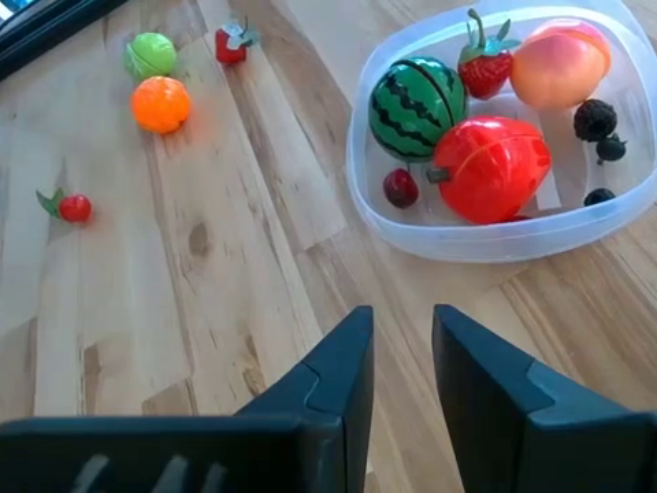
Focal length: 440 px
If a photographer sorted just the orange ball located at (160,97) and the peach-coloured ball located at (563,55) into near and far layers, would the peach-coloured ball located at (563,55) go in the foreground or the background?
The foreground.

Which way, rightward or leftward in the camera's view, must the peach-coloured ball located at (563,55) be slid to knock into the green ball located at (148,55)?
Leftward.

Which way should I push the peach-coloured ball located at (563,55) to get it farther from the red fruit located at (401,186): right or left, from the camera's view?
Right.

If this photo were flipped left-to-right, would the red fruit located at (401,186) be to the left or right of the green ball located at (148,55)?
Left.

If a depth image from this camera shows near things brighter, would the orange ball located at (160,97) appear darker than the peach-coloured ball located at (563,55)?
Yes.

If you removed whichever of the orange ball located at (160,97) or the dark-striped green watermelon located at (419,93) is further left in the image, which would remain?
The dark-striped green watermelon.

